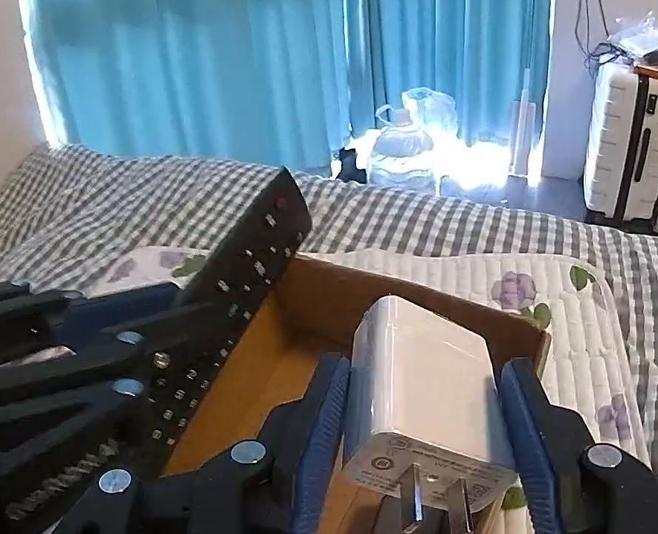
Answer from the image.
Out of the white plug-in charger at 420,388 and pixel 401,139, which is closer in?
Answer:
The white plug-in charger at 420,388
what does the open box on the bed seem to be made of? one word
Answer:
Cardboard
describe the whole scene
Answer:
A gripper holds a white charger with metal prongs over an open box on a bed, and a second gripper on the left is by a black remote. The bed has a checked cover and a quilted floral pad. Behind it are curtains with bright light coming in under them, a large clear plastic jug and a white suitcase.
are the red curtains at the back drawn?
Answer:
The curtains are blue, but yes, they look drawn.
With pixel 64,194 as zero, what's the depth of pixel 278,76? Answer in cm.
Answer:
Around 89.7 cm
